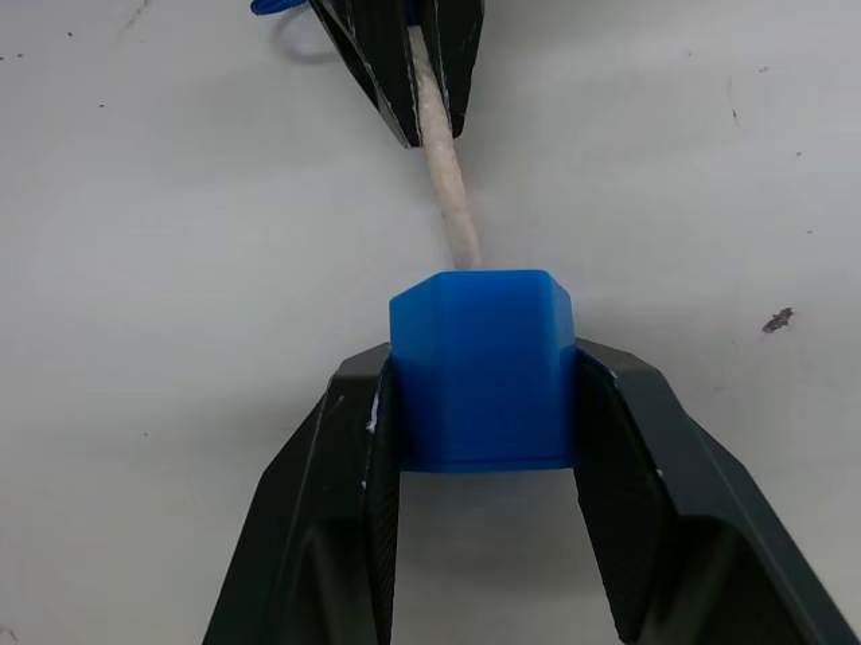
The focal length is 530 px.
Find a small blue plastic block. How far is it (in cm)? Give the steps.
Pixel: (482, 339)
Edges: (480, 271), (485, 470)
Size in pixels = √((485 − 480)² + (470 − 271)²) = 199 px
Real size ≈ 2.9 cm
Distance from the camera = focal length × real size ÷ size in pixels = 530 × 2.9 ÷ 199 = 7.7 cm
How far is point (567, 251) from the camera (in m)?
0.110
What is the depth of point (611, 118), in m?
0.117
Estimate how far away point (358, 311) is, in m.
0.107
